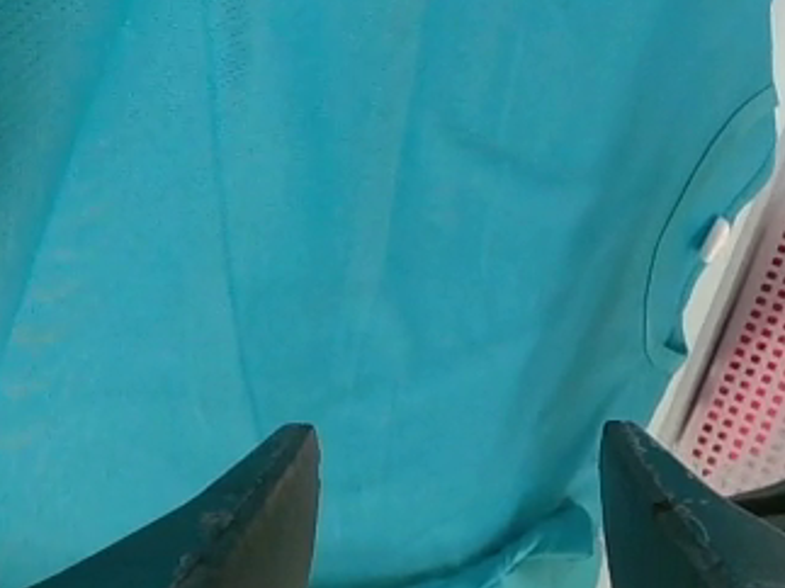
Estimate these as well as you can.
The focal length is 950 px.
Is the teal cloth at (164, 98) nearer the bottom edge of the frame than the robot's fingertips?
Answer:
No.
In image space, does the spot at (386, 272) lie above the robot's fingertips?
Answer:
Yes.
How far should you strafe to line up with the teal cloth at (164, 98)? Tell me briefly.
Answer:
Should be 6.1 centimeters left.
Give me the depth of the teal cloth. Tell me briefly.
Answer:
Roughly 19.7 centimeters.
